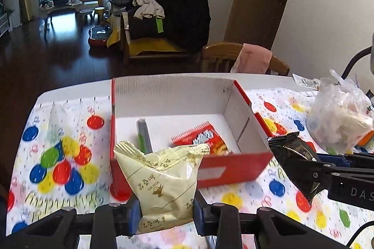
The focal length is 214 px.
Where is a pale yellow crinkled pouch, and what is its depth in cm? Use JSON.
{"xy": [161, 181], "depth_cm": 13.1}
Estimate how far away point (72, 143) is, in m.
0.418
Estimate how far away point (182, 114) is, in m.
0.517
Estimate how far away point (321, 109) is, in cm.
48.4
